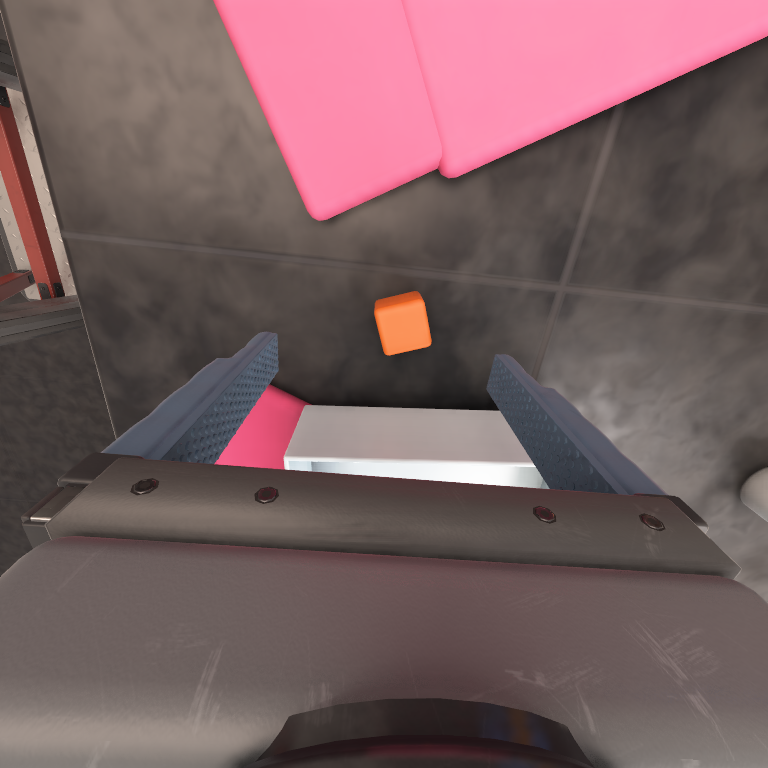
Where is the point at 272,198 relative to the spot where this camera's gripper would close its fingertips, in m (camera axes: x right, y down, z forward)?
(-0.083, -0.123, 0.045)

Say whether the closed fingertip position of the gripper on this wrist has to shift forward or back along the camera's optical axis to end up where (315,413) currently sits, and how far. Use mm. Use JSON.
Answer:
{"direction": "forward", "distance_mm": 80}

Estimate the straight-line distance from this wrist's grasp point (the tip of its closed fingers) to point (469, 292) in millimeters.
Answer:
120

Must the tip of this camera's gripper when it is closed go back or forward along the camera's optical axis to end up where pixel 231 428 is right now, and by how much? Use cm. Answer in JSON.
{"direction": "back", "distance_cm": 6.6}

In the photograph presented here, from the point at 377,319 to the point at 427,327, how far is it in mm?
38

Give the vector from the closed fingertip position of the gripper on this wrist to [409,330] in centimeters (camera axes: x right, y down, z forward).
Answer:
(1.8, -2.7, 5.0)

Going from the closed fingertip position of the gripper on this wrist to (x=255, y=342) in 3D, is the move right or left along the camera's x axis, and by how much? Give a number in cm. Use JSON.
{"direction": "left", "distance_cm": 6.8}

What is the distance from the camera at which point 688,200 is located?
256 millimetres

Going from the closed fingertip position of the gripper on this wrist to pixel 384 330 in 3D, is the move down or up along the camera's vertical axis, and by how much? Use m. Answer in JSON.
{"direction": "up", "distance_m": 0.027}

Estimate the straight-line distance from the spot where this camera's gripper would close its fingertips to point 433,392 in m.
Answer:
0.125

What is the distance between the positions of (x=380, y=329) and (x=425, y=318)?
0.113 ft

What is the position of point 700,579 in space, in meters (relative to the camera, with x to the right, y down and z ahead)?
(0.057, 0.035, 0.062)

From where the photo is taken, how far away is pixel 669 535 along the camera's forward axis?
7.2cm

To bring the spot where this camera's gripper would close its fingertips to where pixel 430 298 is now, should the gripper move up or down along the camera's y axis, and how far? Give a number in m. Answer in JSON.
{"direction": "up", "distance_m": 0.058}

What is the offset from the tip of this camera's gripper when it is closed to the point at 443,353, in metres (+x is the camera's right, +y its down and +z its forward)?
(0.052, -0.014, 0.098)

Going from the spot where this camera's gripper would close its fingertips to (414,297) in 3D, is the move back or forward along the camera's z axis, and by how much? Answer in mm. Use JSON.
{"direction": "forward", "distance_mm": 49}

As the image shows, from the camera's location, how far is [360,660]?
4.5 centimetres

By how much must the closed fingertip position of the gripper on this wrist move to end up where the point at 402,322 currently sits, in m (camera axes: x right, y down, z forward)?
(0.012, -0.032, 0.047)

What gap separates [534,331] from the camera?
0.298 meters

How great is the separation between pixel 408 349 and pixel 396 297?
44mm
